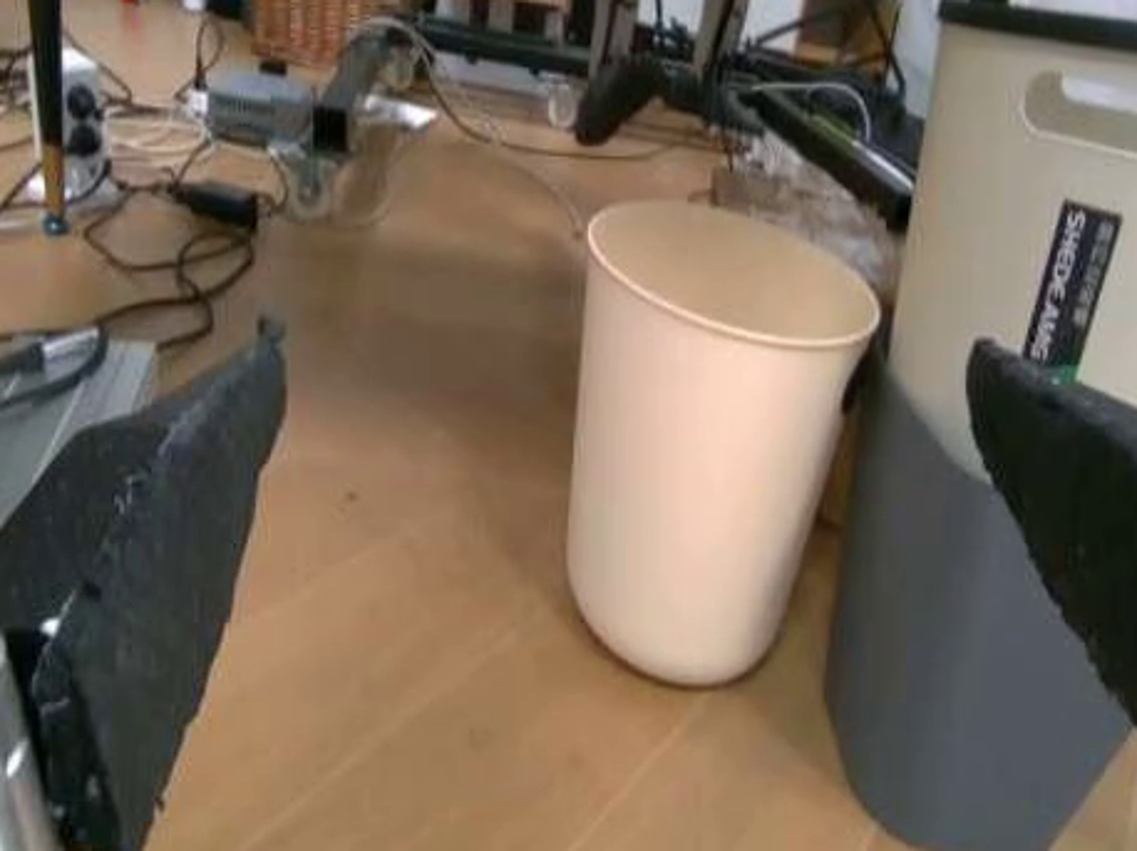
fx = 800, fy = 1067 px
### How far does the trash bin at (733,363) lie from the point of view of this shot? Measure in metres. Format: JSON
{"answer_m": 0.533}

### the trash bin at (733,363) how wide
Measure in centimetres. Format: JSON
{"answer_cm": 18.8}

